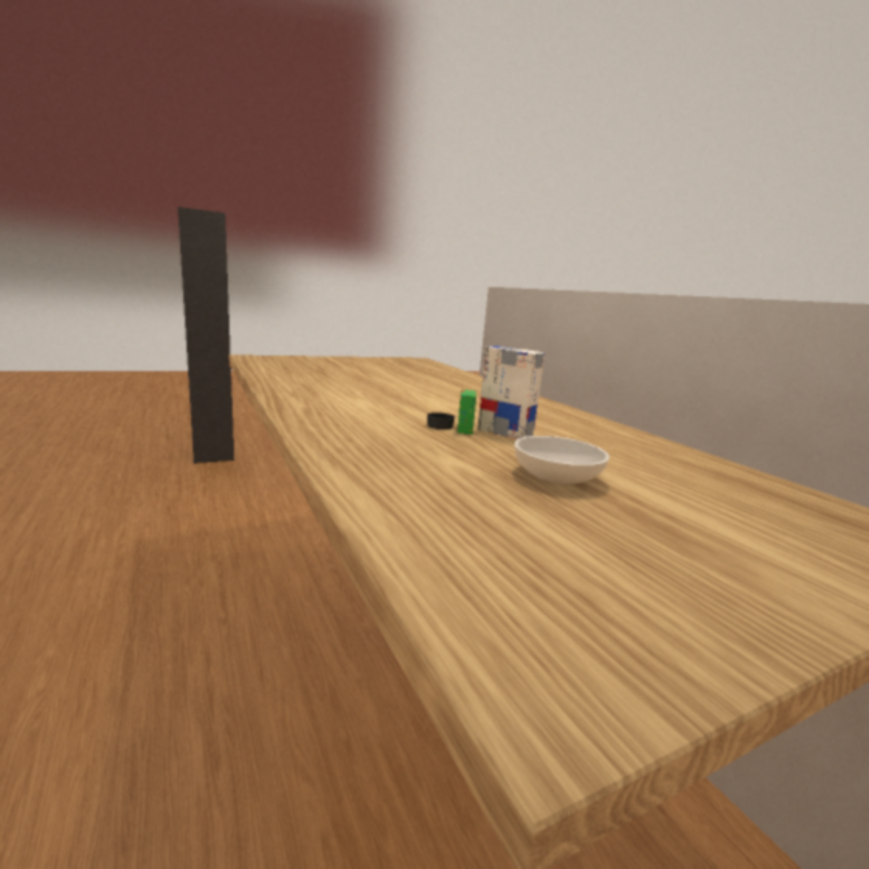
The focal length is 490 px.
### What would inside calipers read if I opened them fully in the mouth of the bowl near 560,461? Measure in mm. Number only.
98

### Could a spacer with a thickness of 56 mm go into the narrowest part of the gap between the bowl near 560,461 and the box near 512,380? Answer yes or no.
Yes

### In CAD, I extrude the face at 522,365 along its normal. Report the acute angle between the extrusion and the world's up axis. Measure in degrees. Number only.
90

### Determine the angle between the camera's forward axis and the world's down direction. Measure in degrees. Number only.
74

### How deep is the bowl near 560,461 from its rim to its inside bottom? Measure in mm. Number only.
29

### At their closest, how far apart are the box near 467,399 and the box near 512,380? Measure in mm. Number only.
7

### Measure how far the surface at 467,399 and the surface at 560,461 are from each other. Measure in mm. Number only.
165

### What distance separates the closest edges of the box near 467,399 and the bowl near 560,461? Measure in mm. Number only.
118

